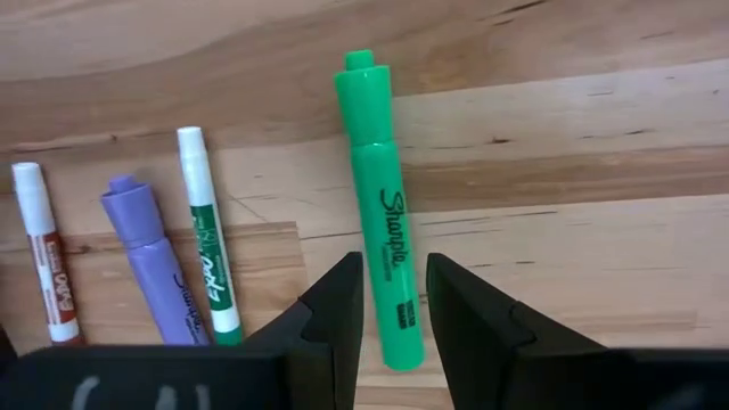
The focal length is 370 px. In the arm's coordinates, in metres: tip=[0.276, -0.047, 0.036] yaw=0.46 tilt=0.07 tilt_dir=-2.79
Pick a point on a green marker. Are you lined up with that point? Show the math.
Green marker: at (382, 216)
Going straight down, the gripper lands at: (400, 243)
Gap right in the image ≈ -0.007 m
Gap up in the image ≈ 0.009 m
Image right, in the arm's axes = (cos(yaw), sin(yaw)) = (cos(0.46), sin(0.46)) = (0.896, 0.444)
Image up, in the arm's axes = (-sin(yaw), cos(yaw)) = (-0.444, 0.896)
Move = gap right · image right + gap up · image up = -0.007 · (0.896, 0.444) + 0.009 · (-0.444, 0.896) = (-0.010, 0.005) m
Goal = tip + move = (0.276, -0.047) + (-0.010, 0.005) = (0.266, -0.042) m
Length of the move = √((-0.010)² + 0.005²) = 0.011 m
Lined up (within 0.02 m)? 0.011 < 0.02, so yes
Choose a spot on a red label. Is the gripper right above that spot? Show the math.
Red label: at (46, 268)
Going straight down, the gripper lands at: (400, 243)
Gap right in the image ≈ -0.164 m
Gap up in the image ≈ -0.028 m
Image right, in the arm's axes = (cos(yaw), sin(yaw)) = (cos(0.46), sin(0.46)) = (0.896, 0.444)
Image up, in the arm's axes = (-sin(yaw), cos(yaw)) = (-0.444, 0.896)
Move = gap right · image right + gap up · image up = -0.164 · (0.896, 0.444) + (-0.028) · (-0.444, 0.896) = (-0.135, -0.098) m
Goal = tip + move = (0.276, -0.047) + (-0.135, -0.098) = (0.141, -0.145) m
Length of the move = √((-0.135)² + (-0.098)²) = 0.167 m
Lined up (within 0.02 m)? 0.167 ≥ 0.02, so no
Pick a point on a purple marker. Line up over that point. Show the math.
Purple marker: at (154, 262)
Going straight down, the gripper lands at: (400, 243)
Gap right in the image ≈ -0.101 m
Gap up in the image ≈ -0.017 m
Image right, in the arm's axes = (cos(yaw), sin(yaw)) = (cos(0.46), sin(0.46)) = (0.896, 0.444)
Image up, in the arm's axes = (-sin(yaw), cos(yaw)) = (-0.444, 0.896)
Move = gap right · image right + gap up · image up = -0.101 · (0.896, 0.444) + (-0.017) · (-0.444, 0.896) = (-0.083, -0.060) m
Goal = tip + move = (0.276, -0.047) + (-0.083, -0.060) = (0.193, -0.107) m
Length of the move = √((-0.083)² + (-0.060)²) = 0.102 m
Lined up already (within 0.02 m)? 0.102 ≥ 0.02, so no
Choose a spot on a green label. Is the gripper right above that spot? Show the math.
Green label: at (206, 244)
Going straight down, the gripper lands at: (400, 243)
Gap right in the image ≈ -0.079 m
Gap up in the image ≈ -0.010 m
Image right, in the arm's axes = (cos(yaw), sin(yaw)) = (cos(0.46), sin(0.46)) = (0.896, 0.444)
Image up, in the arm's axes = (-sin(yaw), cos(yaw)) = (-0.444, 0.896)
Move = gap right · image right + gap up · image up = -0.079 · (0.896, 0.444) + (-0.010) · (-0.444, 0.896) = (-0.066, -0.044) m
Goal = tip + move = (0.276, -0.047) + (-0.066, -0.044) = (0.210, -0.091) m
Length of the move = √((-0.066)² + (-0.044)²) = 0.079 m
Lined up (within 0.02 m)? 0.079 ≥ 0.02, so no
